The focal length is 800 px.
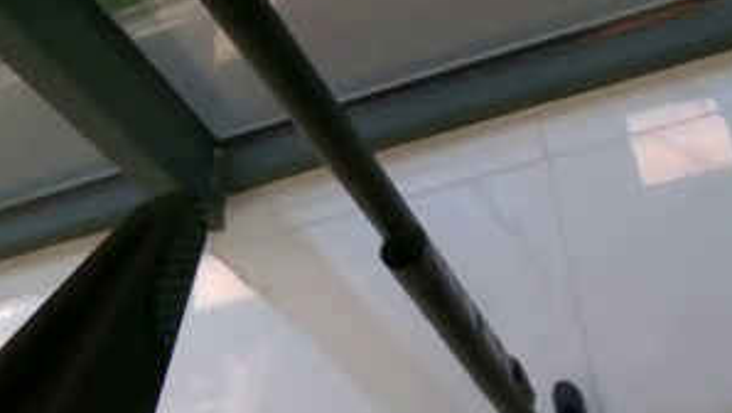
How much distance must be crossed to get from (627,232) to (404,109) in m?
0.472

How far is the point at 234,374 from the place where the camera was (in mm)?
1347

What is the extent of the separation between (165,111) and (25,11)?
1.056 feet

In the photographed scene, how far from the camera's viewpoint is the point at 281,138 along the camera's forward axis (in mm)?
1536

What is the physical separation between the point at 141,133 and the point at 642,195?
81.7cm

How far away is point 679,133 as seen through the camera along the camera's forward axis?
1300mm

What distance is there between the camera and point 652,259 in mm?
1200

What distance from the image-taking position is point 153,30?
136.7 cm

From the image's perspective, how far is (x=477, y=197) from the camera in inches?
54.25

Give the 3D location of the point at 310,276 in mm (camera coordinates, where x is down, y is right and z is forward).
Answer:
(124, -94, 1398)

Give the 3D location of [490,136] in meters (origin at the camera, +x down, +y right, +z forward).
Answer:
(-0.123, 0.224, 1.440)

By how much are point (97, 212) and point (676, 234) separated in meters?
1.065

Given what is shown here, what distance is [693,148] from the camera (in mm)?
1276

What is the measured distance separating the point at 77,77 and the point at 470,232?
2.138 ft

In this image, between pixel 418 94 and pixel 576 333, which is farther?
pixel 418 94

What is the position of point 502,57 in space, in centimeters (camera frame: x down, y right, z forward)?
(-26.6, 24.7, 144.9)

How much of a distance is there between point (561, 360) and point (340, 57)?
2.141 feet

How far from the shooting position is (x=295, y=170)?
1.533 m

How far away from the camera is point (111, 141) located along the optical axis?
131.3 centimetres
